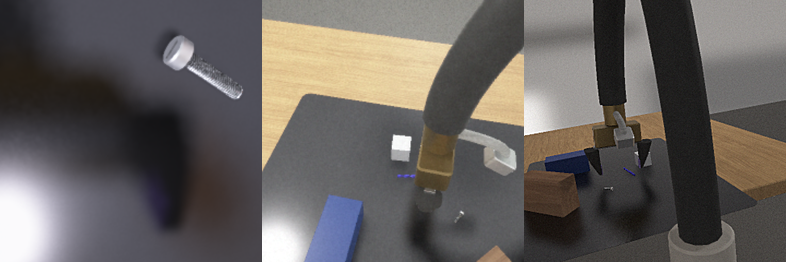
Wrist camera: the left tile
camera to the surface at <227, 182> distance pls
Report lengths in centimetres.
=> Its depth is about 12.8 centimetres.
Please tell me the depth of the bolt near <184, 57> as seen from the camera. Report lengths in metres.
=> Its depth is about 0.102 metres.
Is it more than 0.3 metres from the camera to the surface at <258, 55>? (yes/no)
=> no
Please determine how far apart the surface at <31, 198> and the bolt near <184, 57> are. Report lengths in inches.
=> Best guess: 2.1 inches.
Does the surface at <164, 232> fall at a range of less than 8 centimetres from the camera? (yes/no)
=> no
